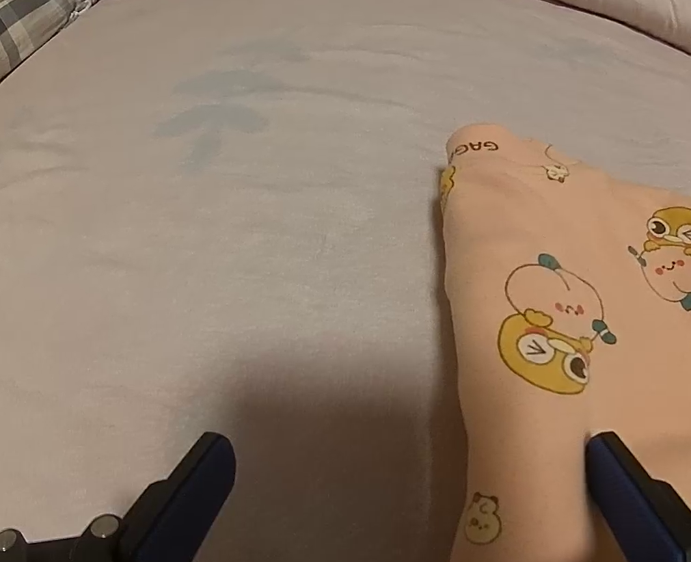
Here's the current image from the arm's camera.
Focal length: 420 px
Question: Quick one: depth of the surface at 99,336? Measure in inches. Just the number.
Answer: 6.1

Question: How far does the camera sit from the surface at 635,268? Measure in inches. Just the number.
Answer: 5.1

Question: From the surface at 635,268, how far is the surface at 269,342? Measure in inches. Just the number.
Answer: 5.5

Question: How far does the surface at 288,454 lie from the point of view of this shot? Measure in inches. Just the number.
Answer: 5.0

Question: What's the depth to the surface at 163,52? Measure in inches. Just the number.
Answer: 11.3

